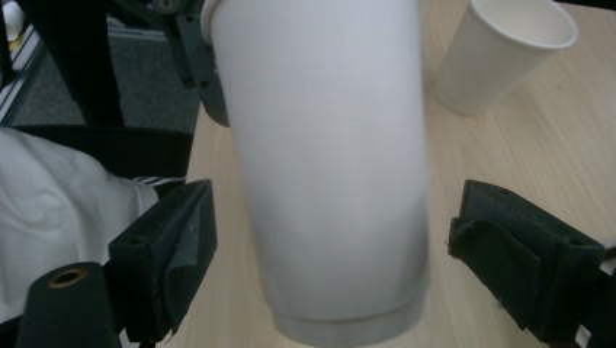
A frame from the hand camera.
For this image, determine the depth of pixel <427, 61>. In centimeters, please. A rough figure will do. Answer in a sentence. Measured from the camera, pixel <427, 61> is 35cm away.
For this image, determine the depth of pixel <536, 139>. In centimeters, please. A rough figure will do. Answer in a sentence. Measured from the camera, pixel <536, 139> is 31cm away.
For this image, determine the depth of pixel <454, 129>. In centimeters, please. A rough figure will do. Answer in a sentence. Measured from the camera, pixel <454, 129> is 31cm away.
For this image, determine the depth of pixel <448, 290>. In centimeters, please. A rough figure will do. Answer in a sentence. Measured from the camera, pixel <448, 290> is 23cm away.
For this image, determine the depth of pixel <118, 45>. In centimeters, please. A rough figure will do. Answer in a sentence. Measured from the camera, pixel <118, 45> is 109cm away.
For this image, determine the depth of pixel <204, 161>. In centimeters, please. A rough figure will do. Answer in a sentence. Measured from the camera, pixel <204, 161> is 25cm away.
